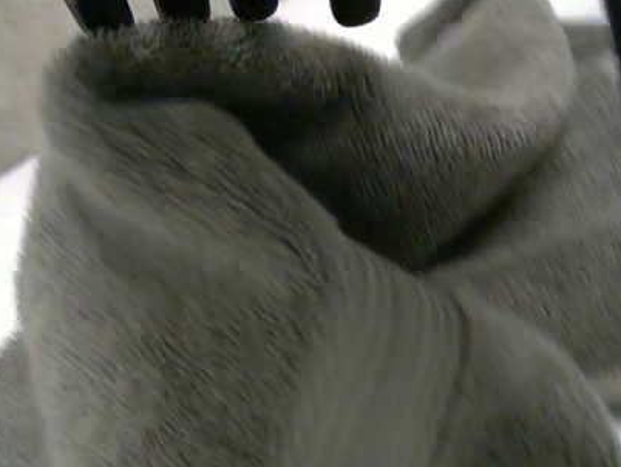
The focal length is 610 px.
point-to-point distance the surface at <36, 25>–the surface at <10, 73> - 6.3 cm
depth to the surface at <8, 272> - 49.5 cm
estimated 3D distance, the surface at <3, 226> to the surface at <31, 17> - 26.8 cm
